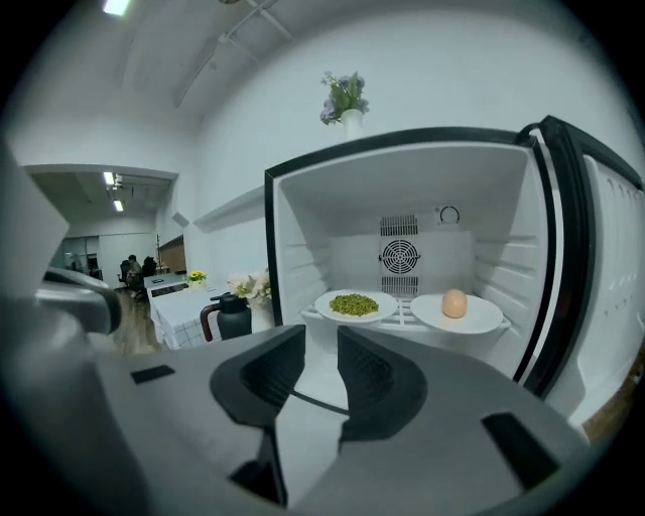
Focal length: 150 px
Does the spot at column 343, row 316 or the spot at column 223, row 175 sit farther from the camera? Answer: the spot at column 223, row 175
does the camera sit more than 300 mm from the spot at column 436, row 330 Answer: no
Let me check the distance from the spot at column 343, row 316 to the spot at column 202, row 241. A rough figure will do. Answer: approximately 2101 mm
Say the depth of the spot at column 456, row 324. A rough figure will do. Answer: approximately 165 mm
